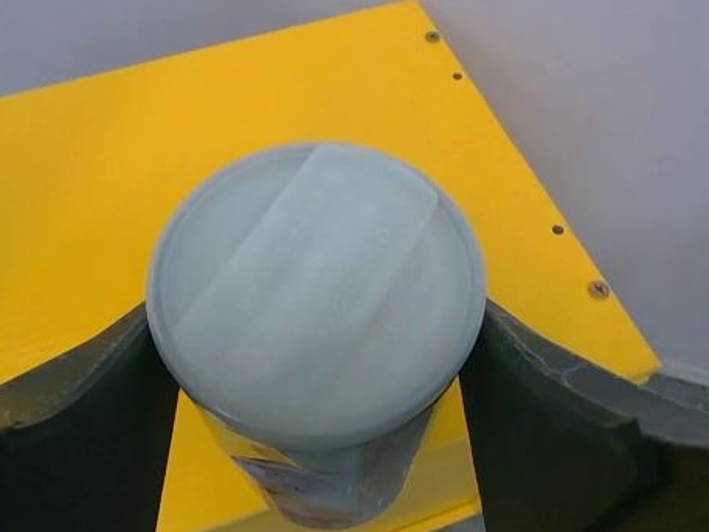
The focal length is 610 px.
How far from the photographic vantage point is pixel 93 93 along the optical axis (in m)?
0.307

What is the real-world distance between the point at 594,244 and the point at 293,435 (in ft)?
1.518

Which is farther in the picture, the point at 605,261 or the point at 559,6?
the point at 605,261

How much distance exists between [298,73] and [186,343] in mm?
235

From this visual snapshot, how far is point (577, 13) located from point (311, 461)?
0.332 m

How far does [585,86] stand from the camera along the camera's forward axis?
0.392 metres

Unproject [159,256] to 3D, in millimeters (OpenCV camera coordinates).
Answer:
(-39, -2, 119)

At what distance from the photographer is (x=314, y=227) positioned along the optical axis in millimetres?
119

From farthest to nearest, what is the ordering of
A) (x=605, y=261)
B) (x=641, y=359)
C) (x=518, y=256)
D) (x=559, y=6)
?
(x=605, y=261) > (x=559, y=6) > (x=518, y=256) > (x=641, y=359)

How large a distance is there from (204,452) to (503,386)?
0.142 meters

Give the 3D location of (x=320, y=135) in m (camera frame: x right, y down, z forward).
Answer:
(-0.017, -0.064, 0.295)

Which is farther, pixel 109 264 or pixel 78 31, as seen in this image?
pixel 78 31

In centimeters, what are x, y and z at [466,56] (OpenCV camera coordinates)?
(7.5, -14.1, 40.4)

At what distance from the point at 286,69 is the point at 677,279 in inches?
15.18

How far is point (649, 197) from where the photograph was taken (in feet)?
1.489

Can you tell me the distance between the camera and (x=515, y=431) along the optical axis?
104 mm

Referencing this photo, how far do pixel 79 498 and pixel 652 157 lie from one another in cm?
43.2

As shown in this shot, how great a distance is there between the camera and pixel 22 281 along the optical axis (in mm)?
251

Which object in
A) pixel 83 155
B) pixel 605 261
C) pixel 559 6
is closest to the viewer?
pixel 83 155

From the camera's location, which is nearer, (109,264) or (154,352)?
(154,352)

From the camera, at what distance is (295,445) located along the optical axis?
0.355 ft

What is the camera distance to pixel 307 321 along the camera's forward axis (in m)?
0.114

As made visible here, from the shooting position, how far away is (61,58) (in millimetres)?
580
